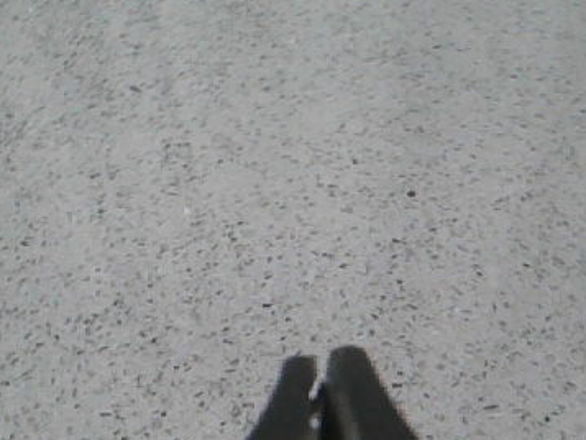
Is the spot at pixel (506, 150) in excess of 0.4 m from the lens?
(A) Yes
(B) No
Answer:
(B) No
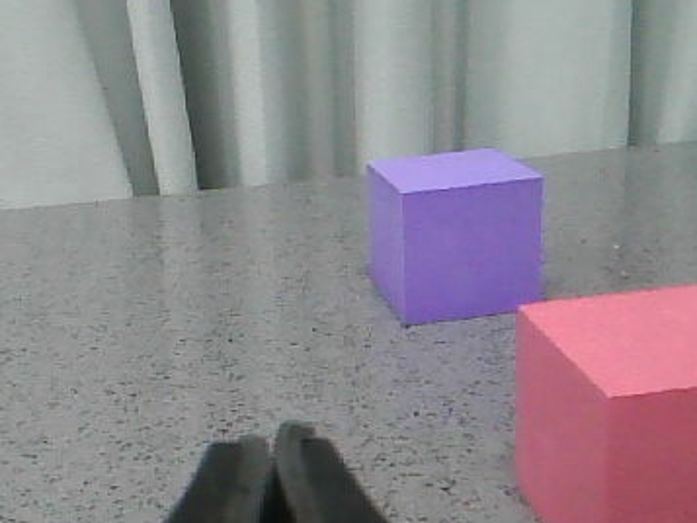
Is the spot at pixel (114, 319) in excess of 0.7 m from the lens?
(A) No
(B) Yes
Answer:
(A) No
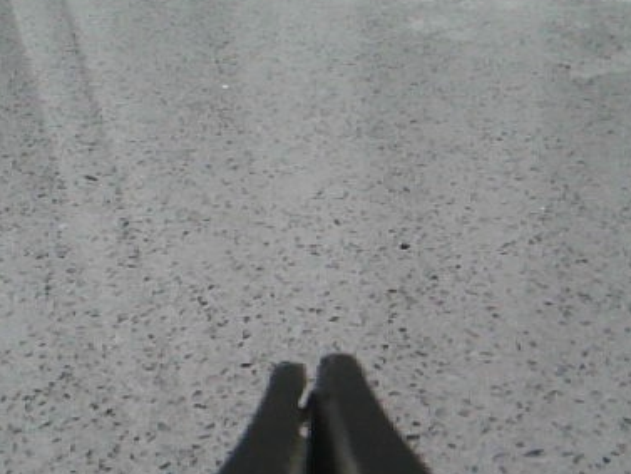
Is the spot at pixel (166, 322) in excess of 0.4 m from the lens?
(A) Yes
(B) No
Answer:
(B) No
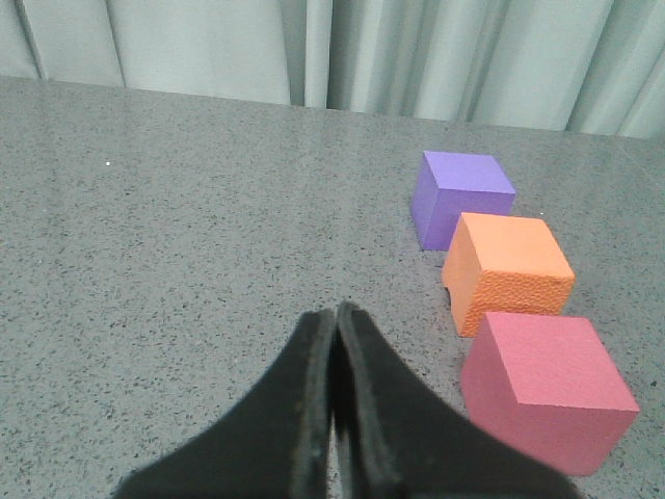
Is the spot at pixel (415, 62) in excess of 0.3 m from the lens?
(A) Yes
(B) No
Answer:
(A) Yes
